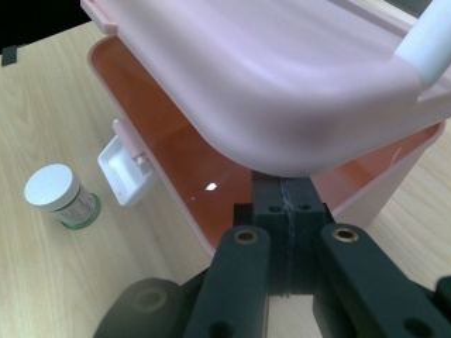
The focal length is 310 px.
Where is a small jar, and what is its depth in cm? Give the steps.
Pixel: (55, 193)
Endpoints: (35, 172), (88, 225)
Size in the image = √((88 - 35)² + (225 - 172)²) = 75 px
Actual size ≈ 6.5 cm
Depth = focal length · actual size / size in the image = 310 · 6.5 / 75 = 26.9 cm
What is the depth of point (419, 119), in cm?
12.1
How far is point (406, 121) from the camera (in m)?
0.112
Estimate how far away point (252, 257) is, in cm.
6.5
